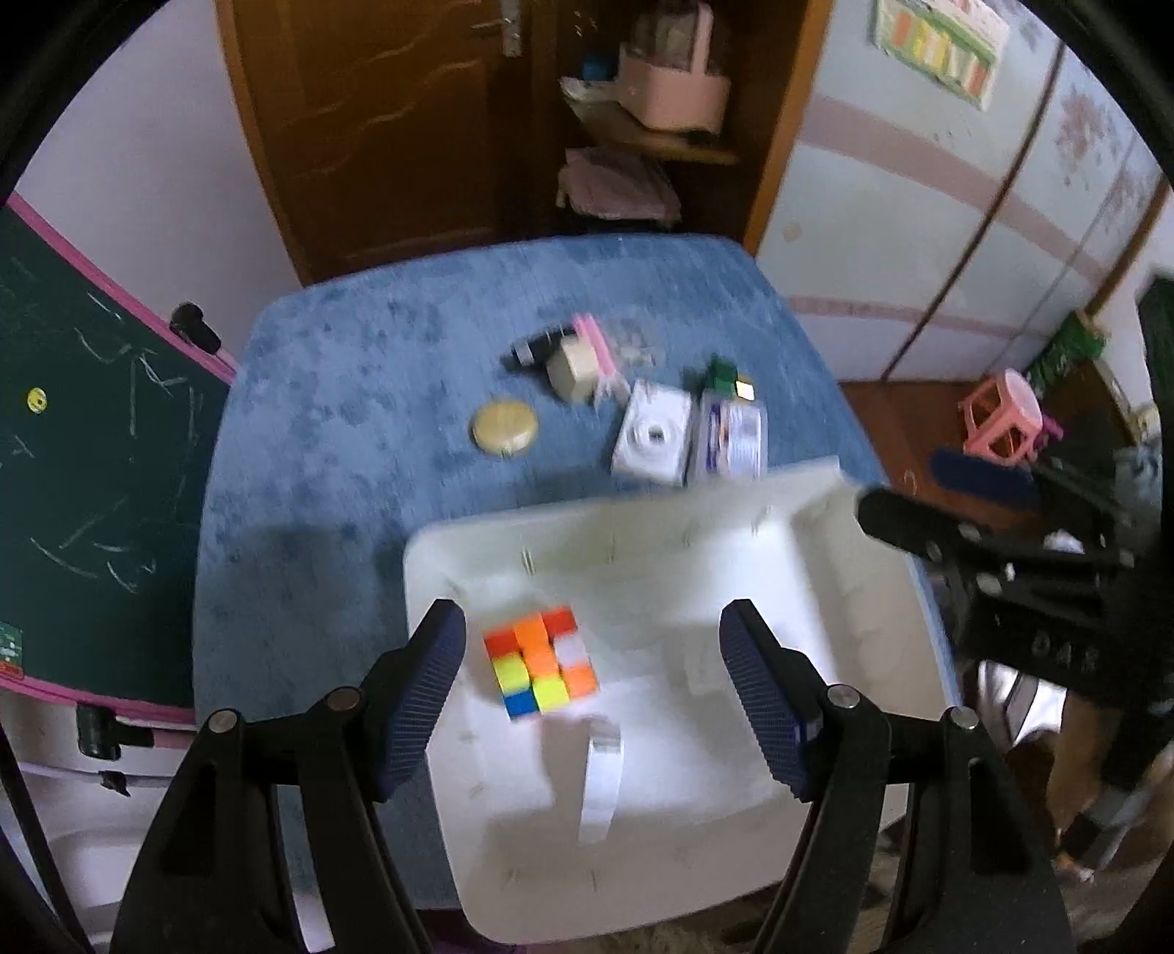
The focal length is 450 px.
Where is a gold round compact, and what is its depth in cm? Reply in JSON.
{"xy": [503, 428], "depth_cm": 35.3}
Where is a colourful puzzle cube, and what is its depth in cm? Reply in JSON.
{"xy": [541, 663], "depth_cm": 23.7}
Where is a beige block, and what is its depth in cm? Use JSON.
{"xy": [574, 365], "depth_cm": 33.8}
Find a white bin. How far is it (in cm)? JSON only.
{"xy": [844, 558], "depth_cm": 30.4}
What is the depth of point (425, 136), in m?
0.913
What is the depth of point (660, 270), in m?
0.481
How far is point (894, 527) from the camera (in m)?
0.125
